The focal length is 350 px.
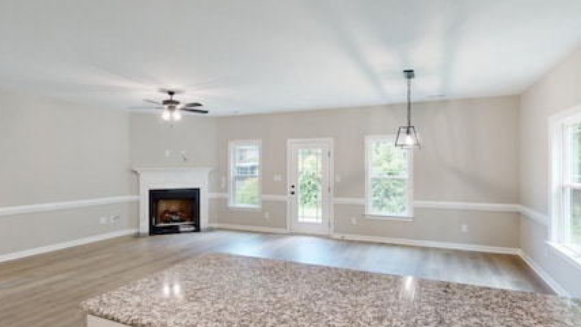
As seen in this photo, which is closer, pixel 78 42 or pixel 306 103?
pixel 78 42

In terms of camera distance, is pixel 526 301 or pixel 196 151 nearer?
pixel 526 301

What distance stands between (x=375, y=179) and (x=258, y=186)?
251 centimetres

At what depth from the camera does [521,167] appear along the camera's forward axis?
17.4 ft

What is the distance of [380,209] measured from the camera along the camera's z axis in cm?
641

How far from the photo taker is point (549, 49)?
327cm

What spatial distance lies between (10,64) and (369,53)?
12.8ft

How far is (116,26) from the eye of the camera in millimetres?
2795

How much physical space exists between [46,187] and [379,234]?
572 cm

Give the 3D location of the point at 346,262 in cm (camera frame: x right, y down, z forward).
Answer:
(83, 145, 502)

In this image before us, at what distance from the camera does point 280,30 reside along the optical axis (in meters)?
2.87

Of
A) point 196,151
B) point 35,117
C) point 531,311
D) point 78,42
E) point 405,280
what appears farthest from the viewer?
point 196,151

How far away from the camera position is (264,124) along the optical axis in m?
7.36

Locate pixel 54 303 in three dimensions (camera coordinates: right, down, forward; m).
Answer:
(-2.42, 1.44, 3.58)

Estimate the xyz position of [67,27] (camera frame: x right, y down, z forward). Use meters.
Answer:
(-1.81, -1.10, 2.83)

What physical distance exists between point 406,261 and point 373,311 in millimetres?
4202

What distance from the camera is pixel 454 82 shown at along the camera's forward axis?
15.0ft

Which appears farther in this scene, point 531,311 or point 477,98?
point 477,98

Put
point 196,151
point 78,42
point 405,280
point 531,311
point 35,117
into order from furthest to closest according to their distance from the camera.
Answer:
point 196,151
point 35,117
point 78,42
point 405,280
point 531,311

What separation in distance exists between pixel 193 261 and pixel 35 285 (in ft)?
11.1

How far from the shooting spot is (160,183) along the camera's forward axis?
726 centimetres

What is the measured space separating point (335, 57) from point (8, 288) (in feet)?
14.7

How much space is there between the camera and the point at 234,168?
772 cm
